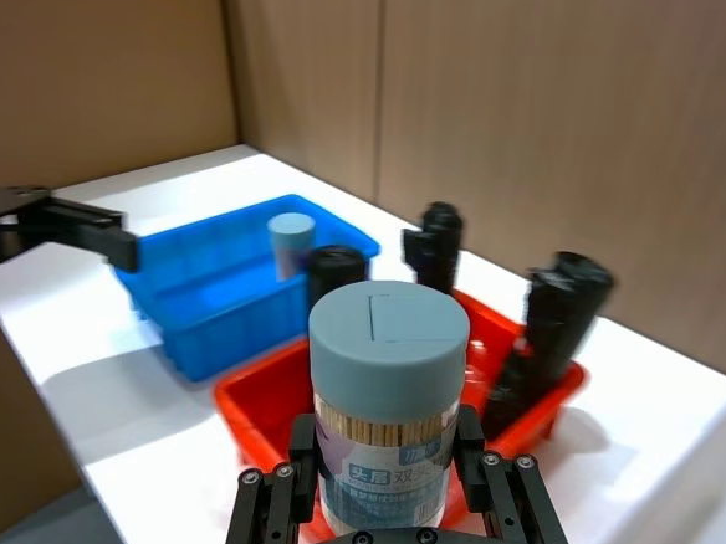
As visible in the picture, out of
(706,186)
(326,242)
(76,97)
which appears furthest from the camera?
(76,97)

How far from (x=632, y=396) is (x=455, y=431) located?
38.8cm

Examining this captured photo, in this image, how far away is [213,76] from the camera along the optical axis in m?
0.89

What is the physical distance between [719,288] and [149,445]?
0.54m

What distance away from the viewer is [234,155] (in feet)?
3.07

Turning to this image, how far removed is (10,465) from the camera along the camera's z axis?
0.91m

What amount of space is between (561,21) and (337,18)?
1.079 ft

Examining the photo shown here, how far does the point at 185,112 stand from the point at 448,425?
0.88 meters

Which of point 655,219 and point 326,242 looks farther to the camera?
point 326,242

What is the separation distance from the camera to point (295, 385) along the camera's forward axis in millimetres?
407

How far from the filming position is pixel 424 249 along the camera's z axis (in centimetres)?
41.0

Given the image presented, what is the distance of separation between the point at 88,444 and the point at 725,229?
0.58 m

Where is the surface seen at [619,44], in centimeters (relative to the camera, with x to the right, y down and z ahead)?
(23.8, -21.1, 44.5)

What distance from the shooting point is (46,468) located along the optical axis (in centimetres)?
96.2

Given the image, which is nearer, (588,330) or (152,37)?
(588,330)

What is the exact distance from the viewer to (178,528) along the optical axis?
1.133ft

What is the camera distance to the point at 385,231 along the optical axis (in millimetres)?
715

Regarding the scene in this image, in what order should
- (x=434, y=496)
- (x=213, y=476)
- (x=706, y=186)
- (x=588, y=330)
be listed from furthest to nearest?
1. (x=706, y=186)
2. (x=213, y=476)
3. (x=588, y=330)
4. (x=434, y=496)

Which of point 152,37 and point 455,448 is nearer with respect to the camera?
point 455,448

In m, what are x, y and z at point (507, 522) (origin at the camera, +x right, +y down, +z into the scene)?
(0.038, 0.066, 0.126)

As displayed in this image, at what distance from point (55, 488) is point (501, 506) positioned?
1.16 m

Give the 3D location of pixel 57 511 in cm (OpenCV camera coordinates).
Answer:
(-61.5, 48.4, 98.8)

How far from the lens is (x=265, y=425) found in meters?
0.40
